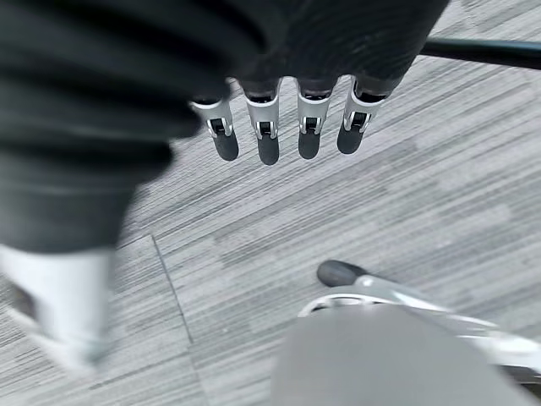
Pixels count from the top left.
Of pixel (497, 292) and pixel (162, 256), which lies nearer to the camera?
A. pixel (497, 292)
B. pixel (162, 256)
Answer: A.
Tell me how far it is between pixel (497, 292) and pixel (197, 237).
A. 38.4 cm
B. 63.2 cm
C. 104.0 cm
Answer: B.
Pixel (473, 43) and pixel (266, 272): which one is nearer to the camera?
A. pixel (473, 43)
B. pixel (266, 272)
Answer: A.
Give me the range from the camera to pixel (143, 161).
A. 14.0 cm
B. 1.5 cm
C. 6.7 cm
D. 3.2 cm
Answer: C.
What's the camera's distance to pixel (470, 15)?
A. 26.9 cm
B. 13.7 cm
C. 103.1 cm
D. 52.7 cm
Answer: D.
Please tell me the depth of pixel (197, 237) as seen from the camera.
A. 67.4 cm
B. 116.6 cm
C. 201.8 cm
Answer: A.
